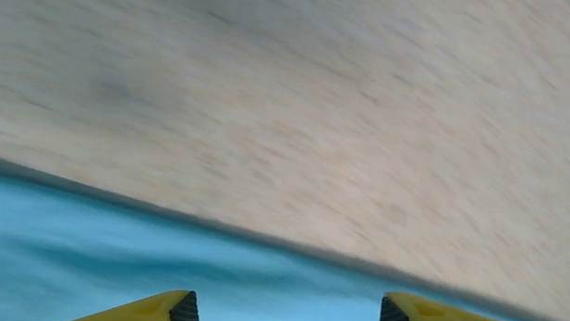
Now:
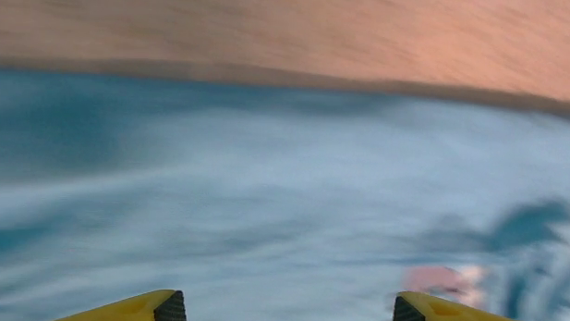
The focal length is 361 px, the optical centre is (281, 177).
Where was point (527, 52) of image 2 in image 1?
[556, 221]
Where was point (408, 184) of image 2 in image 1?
hidden
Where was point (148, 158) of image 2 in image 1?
[287, 285]
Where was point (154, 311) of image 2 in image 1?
on the gripper
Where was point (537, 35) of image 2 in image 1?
[564, 210]
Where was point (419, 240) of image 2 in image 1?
out of view
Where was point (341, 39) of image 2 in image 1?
[433, 207]
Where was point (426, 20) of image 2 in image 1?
[491, 197]
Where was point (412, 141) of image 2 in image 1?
[466, 282]
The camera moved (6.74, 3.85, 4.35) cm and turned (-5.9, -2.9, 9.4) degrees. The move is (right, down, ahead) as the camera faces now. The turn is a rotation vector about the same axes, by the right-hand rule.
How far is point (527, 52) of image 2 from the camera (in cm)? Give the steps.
Match in image 1: (556, 221)
Lens distortion: small
Corrected for the turn = (556, 221) rotated by (5.9, 2.9, -9.4) degrees = (586, 136)
Shift in y = 136 - 52 = 84 px
Pixels from centre = 136 - 177 = -41 px
Depth = (focal length * move down - pixels from centre * move ahead) / shift = (361 * 3.85 - (-41) * 4.35) / 84 = (1389.85 - (-178.35)) / 84 = 1568.2 / 84 = 18.7 cm
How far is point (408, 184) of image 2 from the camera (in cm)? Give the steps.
Match in image 1: hidden, so can't triangulate
Estimated depth ~ 17.6 cm
